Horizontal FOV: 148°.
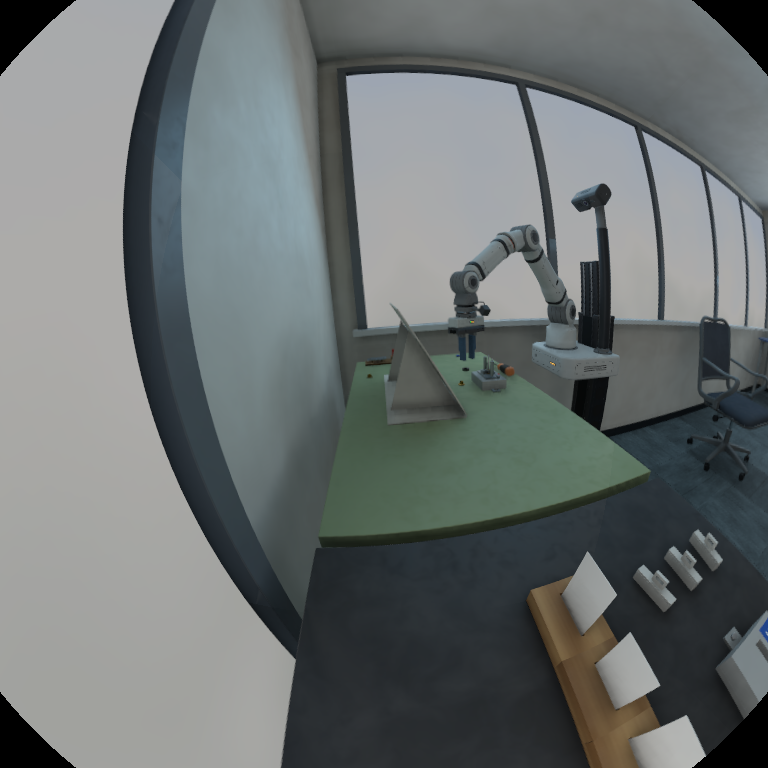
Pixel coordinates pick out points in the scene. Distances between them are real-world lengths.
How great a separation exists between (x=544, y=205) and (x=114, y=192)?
6.102 ft

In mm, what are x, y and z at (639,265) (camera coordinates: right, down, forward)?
(1813, -841, 1432)

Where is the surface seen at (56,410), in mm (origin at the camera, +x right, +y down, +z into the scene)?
(-216, 17, 108)

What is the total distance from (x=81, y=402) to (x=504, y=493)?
51.6 centimetres

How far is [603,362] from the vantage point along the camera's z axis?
0.963 meters

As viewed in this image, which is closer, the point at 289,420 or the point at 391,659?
the point at 391,659

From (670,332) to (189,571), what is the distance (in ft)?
9.714

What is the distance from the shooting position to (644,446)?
159.6 centimetres

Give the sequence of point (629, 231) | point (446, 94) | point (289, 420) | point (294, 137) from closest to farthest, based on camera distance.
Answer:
1. point (289, 420)
2. point (294, 137)
3. point (446, 94)
4. point (629, 231)

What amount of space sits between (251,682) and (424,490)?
408 mm

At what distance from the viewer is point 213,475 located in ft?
0.836

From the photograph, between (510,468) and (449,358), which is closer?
(510,468)

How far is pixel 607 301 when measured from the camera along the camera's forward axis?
0.933 meters

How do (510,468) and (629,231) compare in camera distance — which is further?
(629,231)

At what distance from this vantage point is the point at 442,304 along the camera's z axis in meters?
1.518

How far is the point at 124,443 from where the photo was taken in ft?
0.573

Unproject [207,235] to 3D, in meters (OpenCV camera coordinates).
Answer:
(-0.250, -0.211, 0.333)

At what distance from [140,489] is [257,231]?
0.527 meters

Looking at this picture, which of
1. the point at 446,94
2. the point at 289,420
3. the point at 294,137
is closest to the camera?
the point at 289,420

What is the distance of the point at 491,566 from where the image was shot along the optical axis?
0.948 ft

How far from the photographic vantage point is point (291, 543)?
0.558 metres

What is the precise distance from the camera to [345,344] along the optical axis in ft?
5.188

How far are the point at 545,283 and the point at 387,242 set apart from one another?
81.1 centimetres
